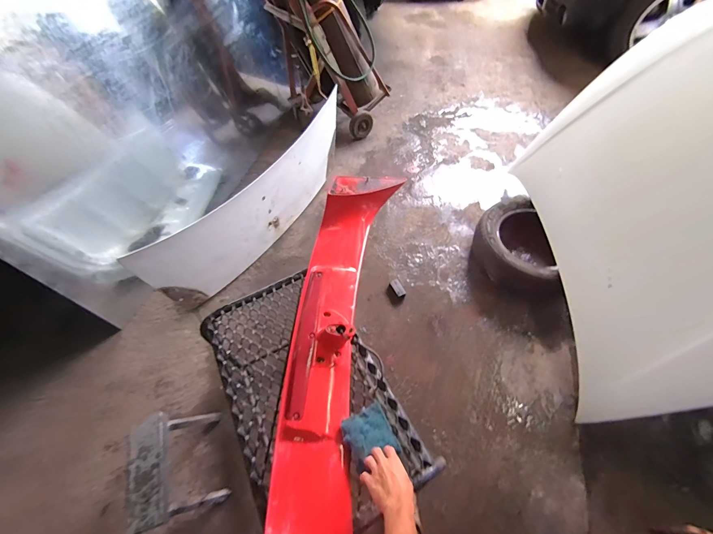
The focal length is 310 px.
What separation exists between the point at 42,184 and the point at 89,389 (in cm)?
95.2

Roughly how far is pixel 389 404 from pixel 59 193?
1631 millimetres

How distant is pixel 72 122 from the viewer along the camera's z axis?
1.300 metres

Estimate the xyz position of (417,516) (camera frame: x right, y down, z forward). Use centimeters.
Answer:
(20.8, 85.3, 106.7)

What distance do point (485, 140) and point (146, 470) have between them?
278.7 cm

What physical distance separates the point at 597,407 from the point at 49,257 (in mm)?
2576

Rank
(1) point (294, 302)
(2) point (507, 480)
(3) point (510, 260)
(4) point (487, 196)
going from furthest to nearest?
(4) point (487, 196) > (3) point (510, 260) > (2) point (507, 480) > (1) point (294, 302)

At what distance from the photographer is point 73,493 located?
3.839 feet

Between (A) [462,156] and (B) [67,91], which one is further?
(A) [462,156]

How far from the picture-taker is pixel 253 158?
2.500 m

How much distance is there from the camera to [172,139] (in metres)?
2.349

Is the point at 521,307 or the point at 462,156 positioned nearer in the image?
the point at 521,307

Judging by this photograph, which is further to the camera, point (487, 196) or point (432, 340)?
point (487, 196)

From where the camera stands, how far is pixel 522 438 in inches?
49.54

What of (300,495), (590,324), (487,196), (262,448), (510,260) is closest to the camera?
(300,495)

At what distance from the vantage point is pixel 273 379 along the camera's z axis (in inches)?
33.60

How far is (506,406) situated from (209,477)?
122.7cm

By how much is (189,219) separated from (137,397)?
115.4 cm

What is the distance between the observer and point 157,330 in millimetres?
1590

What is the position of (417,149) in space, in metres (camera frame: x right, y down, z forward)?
(0.466, -0.896, 2.376)

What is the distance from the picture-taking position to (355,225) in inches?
44.97

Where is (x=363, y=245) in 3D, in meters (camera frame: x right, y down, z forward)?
(0.025, -0.076, 1.091)

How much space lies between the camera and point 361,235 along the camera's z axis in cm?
112.0
